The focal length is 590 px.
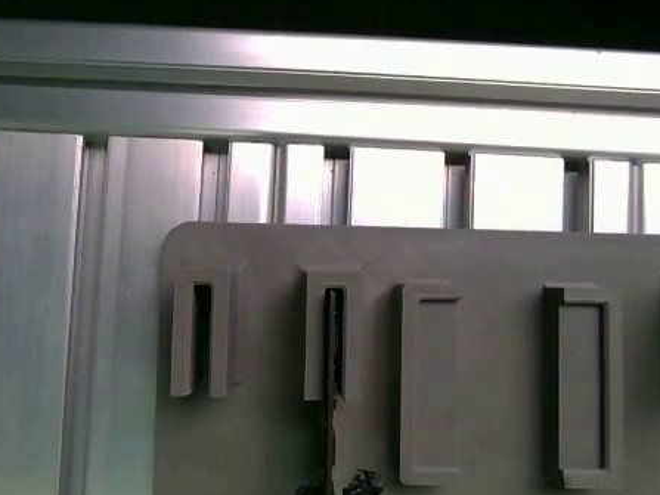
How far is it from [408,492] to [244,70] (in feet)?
0.47

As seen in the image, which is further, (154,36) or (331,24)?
(331,24)

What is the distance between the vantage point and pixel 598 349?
0.18 m

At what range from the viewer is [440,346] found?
0.18 meters

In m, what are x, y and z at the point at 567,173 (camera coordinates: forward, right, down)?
(0.200, 0.079, -0.025)

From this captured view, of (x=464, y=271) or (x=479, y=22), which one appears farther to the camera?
(x=479, y=22)

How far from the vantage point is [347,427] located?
0.18 m

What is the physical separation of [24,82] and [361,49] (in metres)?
0.11

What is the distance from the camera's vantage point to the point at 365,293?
0.597 feet

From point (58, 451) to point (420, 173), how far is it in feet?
0.47

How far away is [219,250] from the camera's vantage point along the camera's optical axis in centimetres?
18.0

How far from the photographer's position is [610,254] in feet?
0.63

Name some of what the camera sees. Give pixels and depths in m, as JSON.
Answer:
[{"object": "empty post", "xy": [200, 337], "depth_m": 0.163}]

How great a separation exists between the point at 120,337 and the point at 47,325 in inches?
0.92

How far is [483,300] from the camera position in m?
0.19

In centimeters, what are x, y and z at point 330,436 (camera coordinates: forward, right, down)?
(16.2, 0.0, 5.2)

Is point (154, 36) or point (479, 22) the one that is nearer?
point (154, 36)

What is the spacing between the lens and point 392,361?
182 mm
